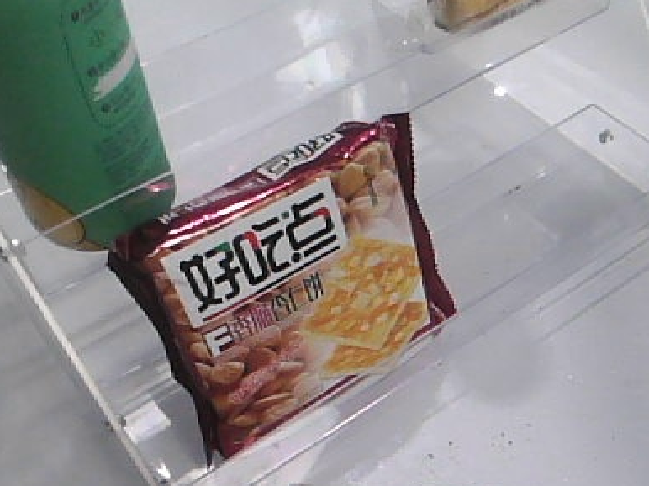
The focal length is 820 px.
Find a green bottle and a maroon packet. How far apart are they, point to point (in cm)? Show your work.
Green bottle: pixel (59, 96), depth ≈ 30.1 cm
Maroon packet: pixel (303, 308), depth ≈ 37.5 cm
Offset in the image plane ≈ 10.7 cm
Depth offset = 37.5 − 30.1 = 7.4 cm
Straight-line distance = √(offset in the image plane² + depth offset²) = √(10.7² + 7.4²) = 13.0 cm
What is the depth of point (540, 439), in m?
0.418
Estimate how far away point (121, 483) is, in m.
0.409
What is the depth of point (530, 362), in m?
0.447
